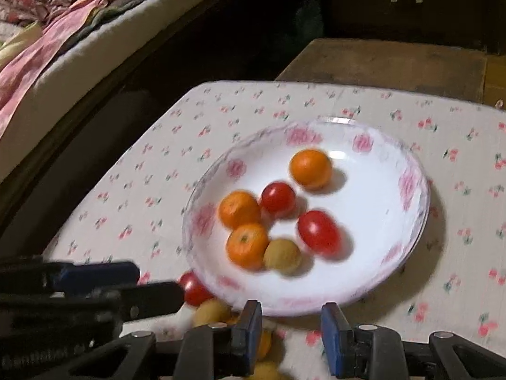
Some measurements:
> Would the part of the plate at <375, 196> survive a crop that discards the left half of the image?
yes
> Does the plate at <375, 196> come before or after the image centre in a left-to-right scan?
after
